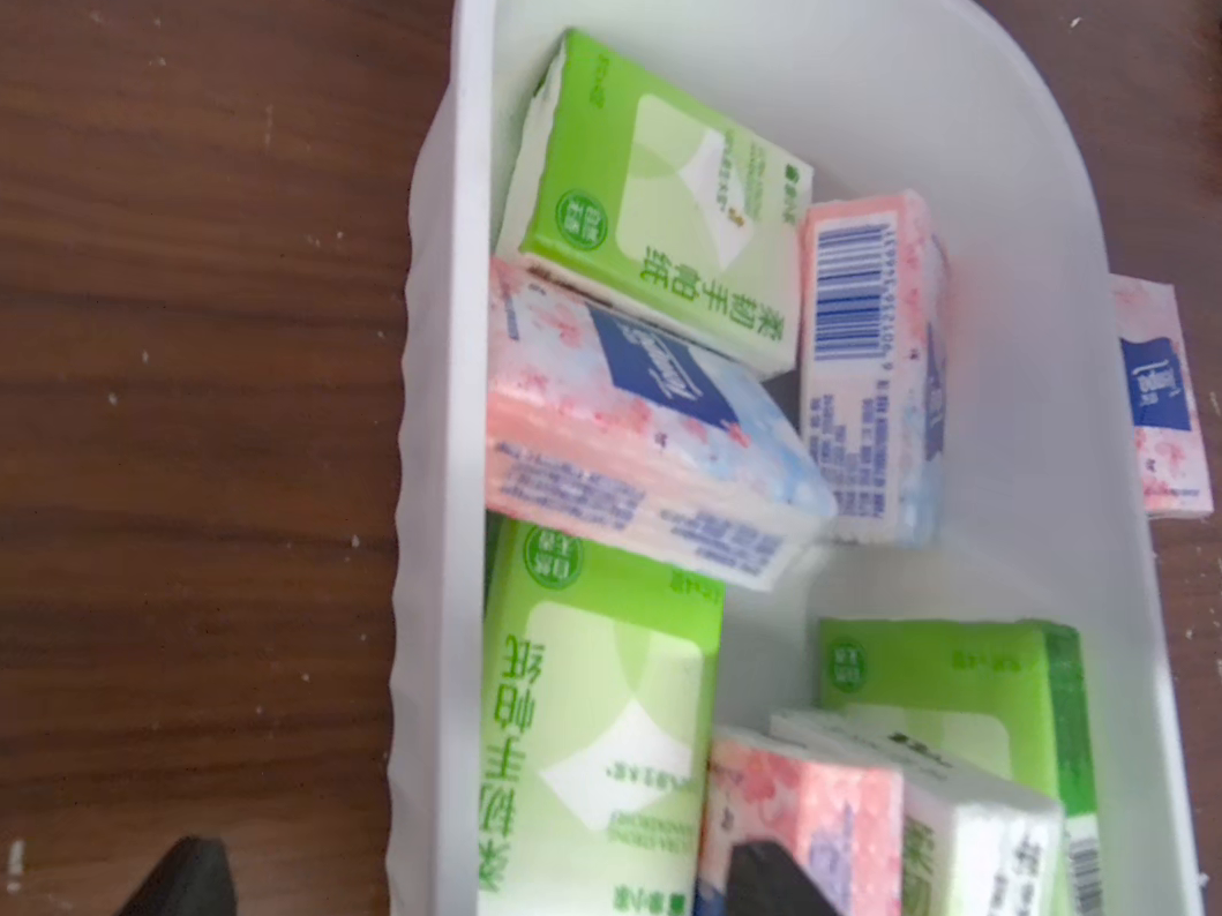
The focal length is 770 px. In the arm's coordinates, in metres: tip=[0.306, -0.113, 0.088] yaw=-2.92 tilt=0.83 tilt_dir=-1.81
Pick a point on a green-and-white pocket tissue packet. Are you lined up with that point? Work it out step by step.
Green-and-white pocket tissue packet: at (601, 632)
Going straight down, the gripper lands at: (474, 841)
Gap right in the picture ≈ 0.040 m
Gap up in the picture ≈ 0.025 m
Picture right, in the arm's axes = (cos(yaw), sin(yaw)) = (cos(-2.92), sin(-2.92)) = (-0.976, -0.220)
Picture up, in the arm's axes = (-sin(yaw), cos(yaw)) = (0.220, -0.976)
Move = gap right * picture right + gap up * picture up = 0.040 * (-0.976, -0.220) + 0.025 * (0.220, -0.976) = (-0.034, -0.033) m
New position = tip + move = (0.306, -0.113) + (-0.034, -0.033) = (0.272, -0.146) m
Distance to move = sqrt((-0.034)^2 + (-0.033)^2) = 0.047 m
Lined up (within 0.02 m)? 0.047 >= 0.02, so no
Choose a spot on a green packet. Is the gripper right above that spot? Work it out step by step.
Green packet: at (654, 204)
Going straight down, the gripper lands at: (474, 841)
Gap right in the picture ≈ 0.056 m
Gap up in the picture ≈ 0.111 m
Picture right, in the arm's axes = (cos(yaw), sin(yaw)) = (cos(-2.92), sin(-2.92)) = (-0.976, -0.220)
Picture up, in the arm's axes = (-sin(yaw), cos(yaw)) = (0.220, -0.976)
Move = gap right * picture right + gap up * picture up = 0.056 * (-0.976, -0.220) + 0.111 * (0.220, -0.976) = (-0.030, -0.121) m
New position = tip + move = (0.306, -0.113) + (-0.030, -0.121) = (0.276, -0.234) m
Distance to move = sqrt((-0.030)^2 + (-0.121)^2) = 0.125 m
Lined up (within 0.02 m)? 0.125 >= 0.02, so no
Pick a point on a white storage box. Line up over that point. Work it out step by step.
White storage box: at (809, 31)
Going straight down, the gripper lands at: (474, 841)
Gap right in the picture ≈ 0.085 m
Gap up in the picture ≈ 0.149 m
Picture right, in the arm's axes = (cos(yaw), sin(yaw)) = (cos(-2.92), sin(-2.92)) = (-0.976, -0.220)
Picture up, in the arm's axes = (-sin(yaw), cos(yaw)) = (0.220, -0.976)
Move = gap right * picture right + gap up * picture up = 0.085 * (-0.976, -0.220) + 0.149 * (0.220, -0.976) = (-0.050, -0.164) m
New position = tip + move = (0.306, -0.113) + (-0.050, -0.164) = (0.256, -0.277) m
Distance to move = sqrt((-0.050)^2 + (-0.164)^2) = 0.171 m
Lined up before the move (within 0.02 m)? 0.171 >= 0.02, so no
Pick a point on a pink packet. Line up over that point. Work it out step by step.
Pink packet: at (1155, 359)
Going straight down, the gripper lands at: (474, 841)
Gap right in the picture ≈ 0.261 m
Gap up in the picture ≈ 0.106 m
Picture right, in the arm's axes = (cos(yaw), sin(yaw)) = (cos(-2.92), sin(-2.92)) = (-0.976, -0.220)
Picture up, in the arm's axes = (-sin(yaw), cos(yaw)) = (0.220, -0.976)
Move = gap right * picture right + gap up * picture up = 0.261 * (-0.976, -0.220) + 0.106 * (0.220, -0.976) = (-0.231, -0.161) m
New position = tip + move = (0.306, -0.113) + (-0.231, -0.161) = (0.075, -0.274) m
Distance to move = sqrt((-0.231)^2 + (-0.161)^2) = 0.282 m
Lined up before the move (within 0.02 m)? 0.282 >= 0.02, so no
